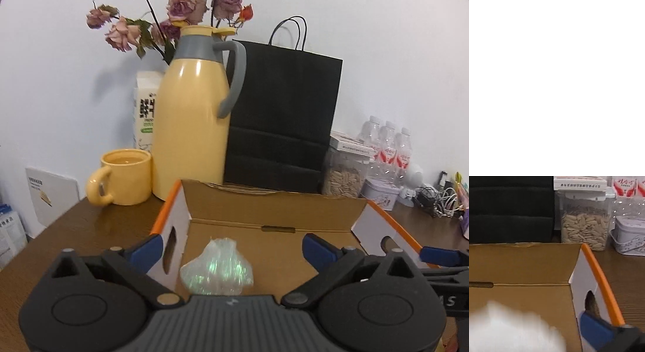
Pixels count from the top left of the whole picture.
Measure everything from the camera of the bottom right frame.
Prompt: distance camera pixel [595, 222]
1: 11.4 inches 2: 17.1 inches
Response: 2

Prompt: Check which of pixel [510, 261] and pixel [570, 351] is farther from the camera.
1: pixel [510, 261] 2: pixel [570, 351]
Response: 1

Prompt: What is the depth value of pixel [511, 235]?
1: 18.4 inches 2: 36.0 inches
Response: 1

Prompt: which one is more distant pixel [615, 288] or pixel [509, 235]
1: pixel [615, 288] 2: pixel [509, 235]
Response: 2

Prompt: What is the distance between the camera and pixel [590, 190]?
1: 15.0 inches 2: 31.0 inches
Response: 1

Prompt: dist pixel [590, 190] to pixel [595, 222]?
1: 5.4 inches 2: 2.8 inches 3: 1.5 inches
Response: 2

